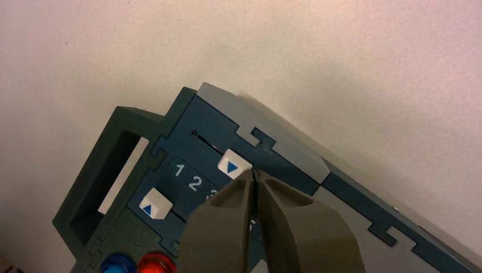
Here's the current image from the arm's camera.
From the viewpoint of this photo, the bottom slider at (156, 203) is 16.0 cm away.
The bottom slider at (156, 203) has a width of 2.0 cm.
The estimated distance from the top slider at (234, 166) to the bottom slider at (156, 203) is 5.8 cm.
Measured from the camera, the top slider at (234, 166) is 15.7 cm away.
